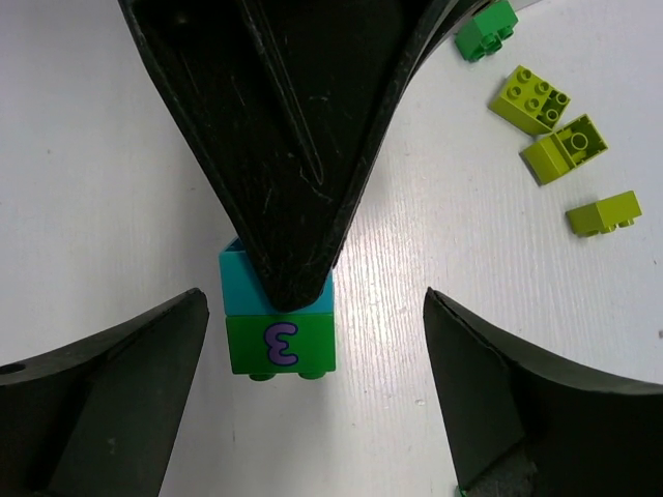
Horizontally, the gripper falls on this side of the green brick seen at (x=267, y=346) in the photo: right
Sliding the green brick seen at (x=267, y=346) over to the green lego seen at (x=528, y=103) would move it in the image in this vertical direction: up.
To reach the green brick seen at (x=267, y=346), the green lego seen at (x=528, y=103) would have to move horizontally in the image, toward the left.
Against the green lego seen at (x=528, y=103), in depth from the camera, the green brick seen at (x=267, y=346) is closer.
